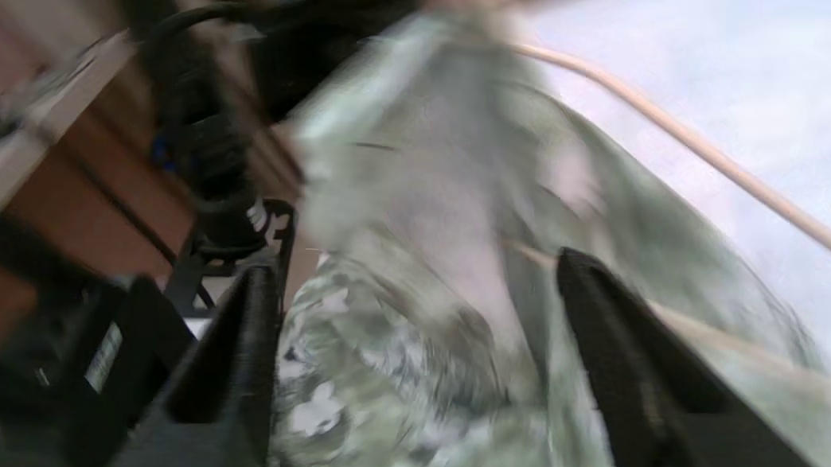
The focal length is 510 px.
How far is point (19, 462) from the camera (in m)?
0.271
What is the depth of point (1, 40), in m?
1.292
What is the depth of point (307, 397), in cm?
44.2
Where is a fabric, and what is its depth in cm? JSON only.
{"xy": [440, 452], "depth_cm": 36.4}
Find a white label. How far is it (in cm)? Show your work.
Pixel: (97, 374)
Edges: (92, 386), (117, 326)
Size in pixels = √((117 - 92)² + (386 - 326)²) = 65 px
Actual size ≈ 3.8 cm
Depth = focal length · actual size / size in pixels = 510 · 3.8 / 65 = 29.8 cm
